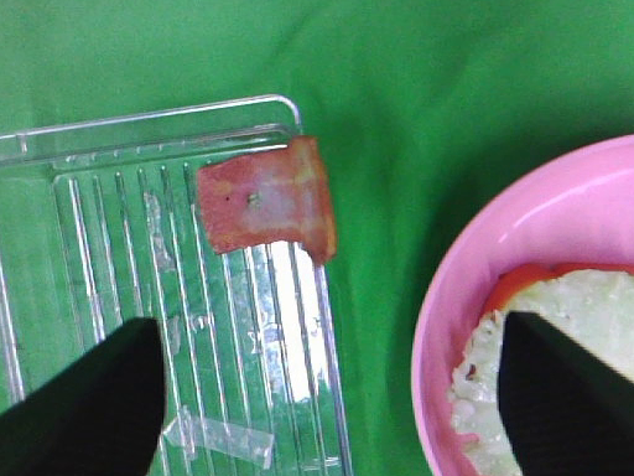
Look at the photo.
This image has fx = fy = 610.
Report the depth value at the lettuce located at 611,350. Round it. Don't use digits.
twenty-five centimetres

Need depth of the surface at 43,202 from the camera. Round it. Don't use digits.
thirty centimetres

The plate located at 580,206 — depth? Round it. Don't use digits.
twenty-six centimetres

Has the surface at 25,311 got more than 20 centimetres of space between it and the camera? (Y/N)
Y

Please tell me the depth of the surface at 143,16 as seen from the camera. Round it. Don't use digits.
twenty-eight centimetres

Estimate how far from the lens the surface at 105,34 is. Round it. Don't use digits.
twenty-eight centimetres

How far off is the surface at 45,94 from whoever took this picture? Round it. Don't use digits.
twenty-nine centimetres

